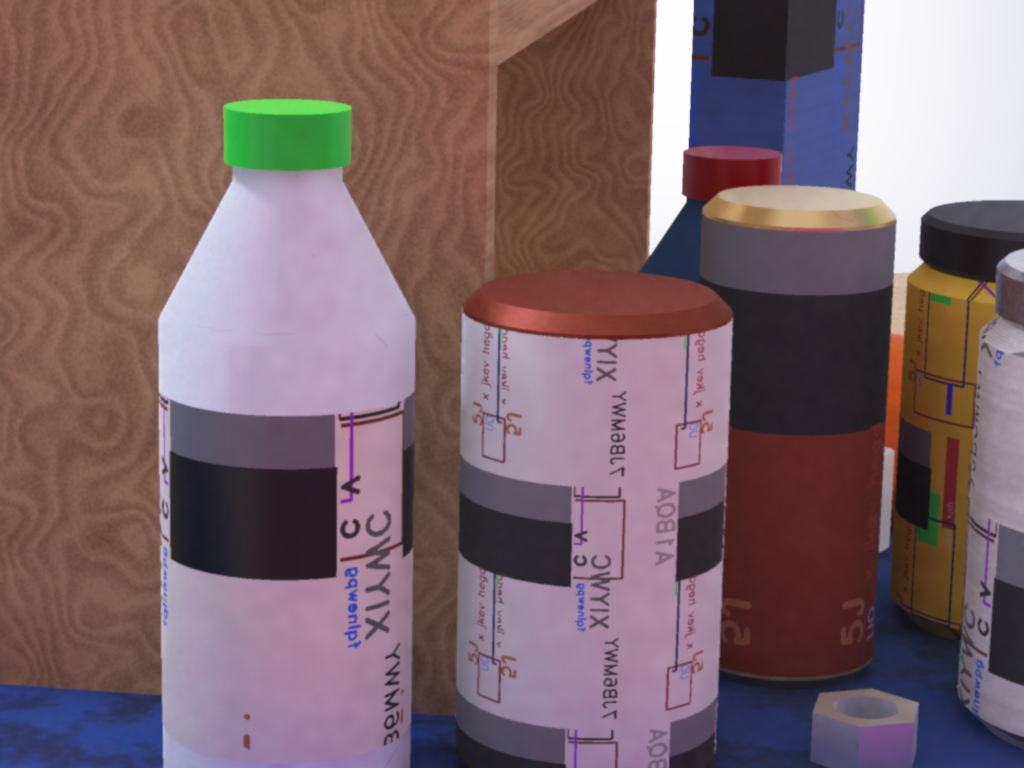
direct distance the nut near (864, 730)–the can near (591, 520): 9.7cm
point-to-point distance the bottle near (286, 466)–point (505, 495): 5.5cm
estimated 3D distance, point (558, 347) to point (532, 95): 52.7cm
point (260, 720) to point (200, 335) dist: 9.3cm
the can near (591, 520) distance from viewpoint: 60.2cm
